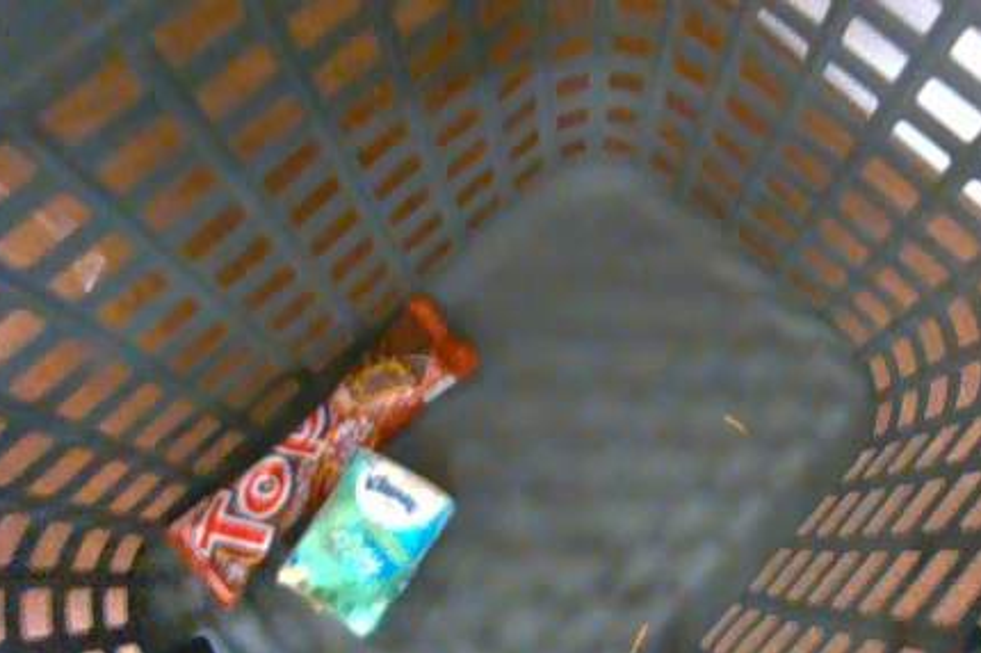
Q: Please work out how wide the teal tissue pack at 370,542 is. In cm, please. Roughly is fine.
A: 5cm
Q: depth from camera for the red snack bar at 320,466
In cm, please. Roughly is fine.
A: 37cm
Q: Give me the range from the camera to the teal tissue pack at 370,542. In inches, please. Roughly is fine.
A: 14in
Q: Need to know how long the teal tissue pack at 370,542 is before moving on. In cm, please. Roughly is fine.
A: 8cm
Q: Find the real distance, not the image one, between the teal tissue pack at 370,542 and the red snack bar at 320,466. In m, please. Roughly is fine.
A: 0.05m
